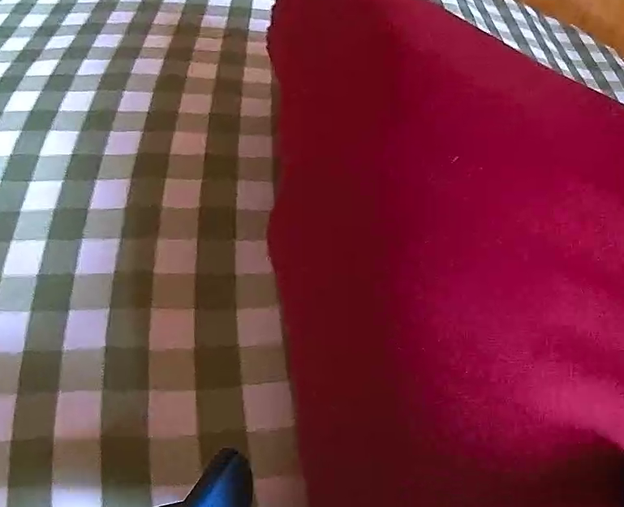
**I want the one farther from the camera, the spot at pixel column 570, row 266 or the spot at pixel column 232, row 216. Reply in plain English.**
the spot at pixel column 232, row 216

**I want the one farther from the camera, the spot at pixel column 256, row 135 or the spot at pixel column 118, row 302. Reply in plain English.**
the spot at pixel column 256, row 135

**I want the one farther from the camera, the spot at pixel column 224, row 324 or the spot at pixel column 494, row 296. Reply in plain English.**
the spot at pixel column 224, row 324

**Compute the depth of the spot at pixel column 584, row 242 in camera coordinates. Reply in plain English.**
Around 12.4 cm.

**How far apart are the spot at pixel column 224, row 324 and the spot at pixel column 584, row 242 in real space, point to point? Reply in plain English.**
It's about 11.8 cm.

